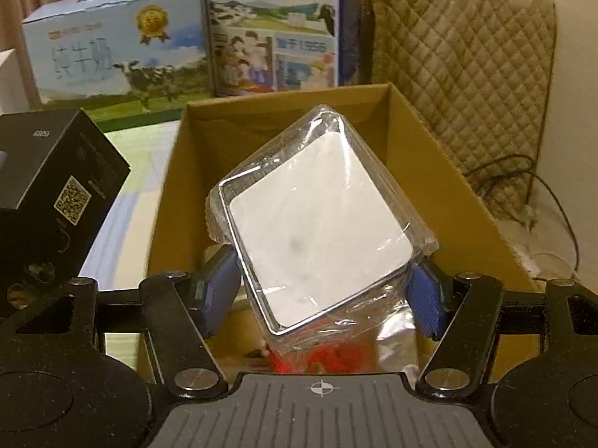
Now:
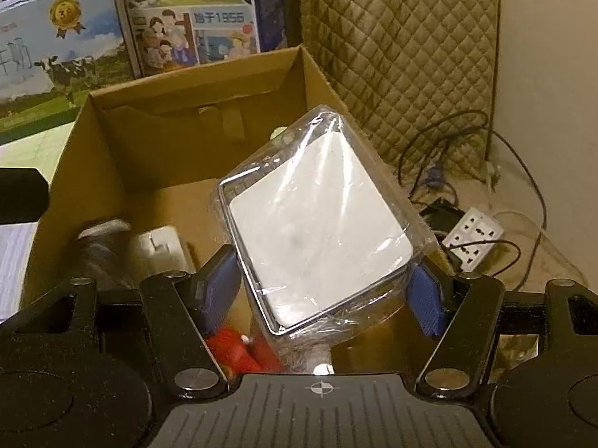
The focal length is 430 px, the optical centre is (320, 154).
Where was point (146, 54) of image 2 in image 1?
[223, 70]
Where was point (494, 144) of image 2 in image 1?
[535, 188]
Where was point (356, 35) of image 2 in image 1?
[422, 74]
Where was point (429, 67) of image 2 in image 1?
[484, 110]
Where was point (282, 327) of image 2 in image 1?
moved
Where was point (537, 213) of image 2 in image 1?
[571, 256]
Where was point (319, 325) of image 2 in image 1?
moved
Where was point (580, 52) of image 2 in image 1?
out of view
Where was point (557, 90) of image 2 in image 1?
out of view
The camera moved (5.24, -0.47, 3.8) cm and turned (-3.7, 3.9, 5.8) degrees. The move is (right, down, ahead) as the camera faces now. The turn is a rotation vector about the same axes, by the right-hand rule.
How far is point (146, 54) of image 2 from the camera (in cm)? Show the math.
Same point in image 1: (223, 70)
Lens distortion: too large to triangulate
Estimated depth: about 61.6 cm
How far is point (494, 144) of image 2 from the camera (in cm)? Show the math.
Same point in image 1: (535, 188)
Lens distortion: too large to triangulate
Estimated depth: about 89.7 cm
